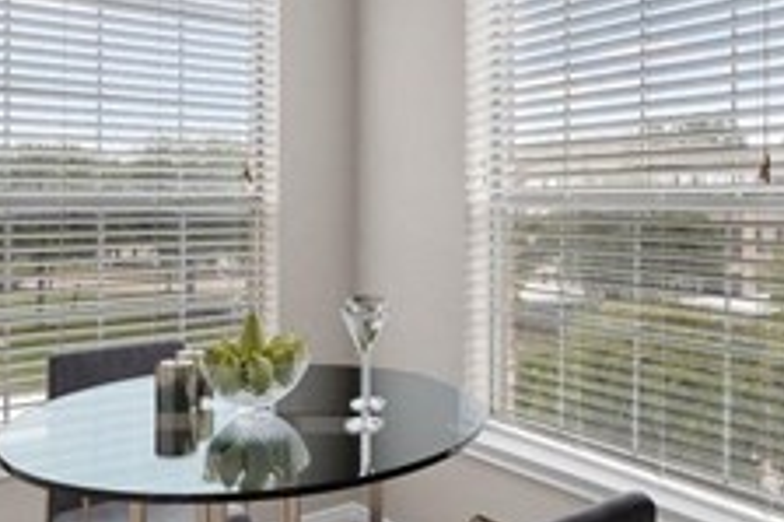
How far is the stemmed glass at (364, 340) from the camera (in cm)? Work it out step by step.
Endpoints: (364, 292), (364, 430)
Physical span ≈ 31.3 cm
Span in the image = 430 − 292 = 138 px
Focal length ≈ 840 px
Depth = focal length × physical span ÷ span in the image = 840 × 31.3 ÷ 138 = 190.5 cm
